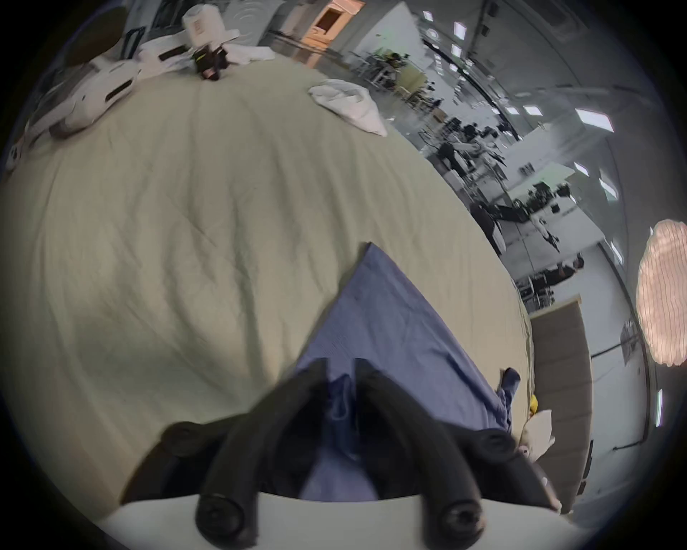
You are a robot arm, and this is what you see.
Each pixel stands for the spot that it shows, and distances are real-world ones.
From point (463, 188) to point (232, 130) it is 3810 millimeters.
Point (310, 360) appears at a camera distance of 157 millimeters.
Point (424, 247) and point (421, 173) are 319 millimeters apart.
